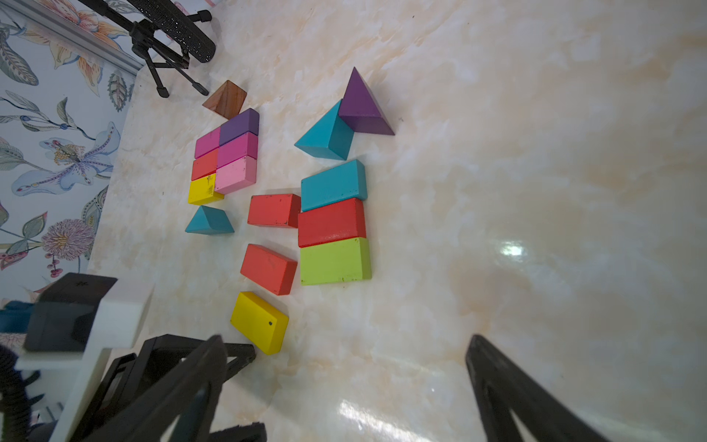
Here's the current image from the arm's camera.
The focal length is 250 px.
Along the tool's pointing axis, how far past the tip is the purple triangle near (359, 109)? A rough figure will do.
Roughly 6in.

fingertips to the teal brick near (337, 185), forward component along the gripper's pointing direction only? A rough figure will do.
Roughly 5in.

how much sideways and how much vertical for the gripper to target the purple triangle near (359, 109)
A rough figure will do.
Right by 0in / up by 3in.

